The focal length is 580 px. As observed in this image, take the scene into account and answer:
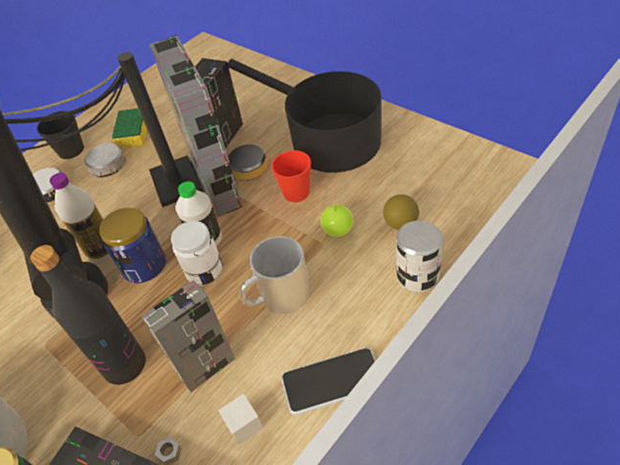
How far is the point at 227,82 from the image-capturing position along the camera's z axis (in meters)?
1.258

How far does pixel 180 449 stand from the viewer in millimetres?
871

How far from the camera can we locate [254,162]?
48.14 inches

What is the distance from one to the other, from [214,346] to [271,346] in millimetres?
110

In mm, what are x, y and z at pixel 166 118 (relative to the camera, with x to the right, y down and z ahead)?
(-352, -278, 1417)

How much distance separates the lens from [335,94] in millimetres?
1305

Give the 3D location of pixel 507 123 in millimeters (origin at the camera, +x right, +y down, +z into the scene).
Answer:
(793, -439, 2362)

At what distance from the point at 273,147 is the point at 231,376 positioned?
0.554 m

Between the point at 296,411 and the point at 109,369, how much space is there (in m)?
0.303

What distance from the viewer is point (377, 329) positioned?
0.969 meters

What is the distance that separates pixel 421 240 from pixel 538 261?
281 mm

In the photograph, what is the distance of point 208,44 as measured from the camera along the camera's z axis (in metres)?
1.618

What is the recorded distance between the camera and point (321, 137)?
1151 millimetres

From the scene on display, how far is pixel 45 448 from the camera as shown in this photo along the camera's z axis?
0.900 metres

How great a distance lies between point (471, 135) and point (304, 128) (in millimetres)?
368

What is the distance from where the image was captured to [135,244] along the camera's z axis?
101.2 cm

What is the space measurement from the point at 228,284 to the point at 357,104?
20.45 inches

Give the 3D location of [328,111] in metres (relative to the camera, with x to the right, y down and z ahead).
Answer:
(0.043, -0.277, 1.338)
